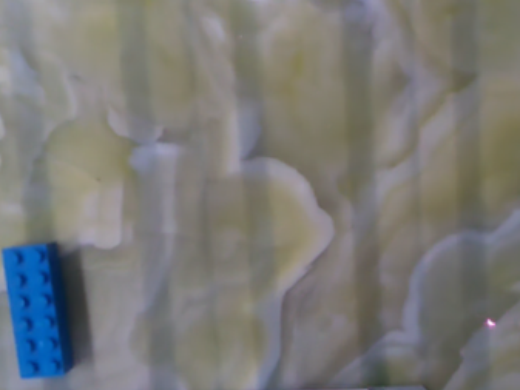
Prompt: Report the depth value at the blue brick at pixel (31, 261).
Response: 9.7 inches.

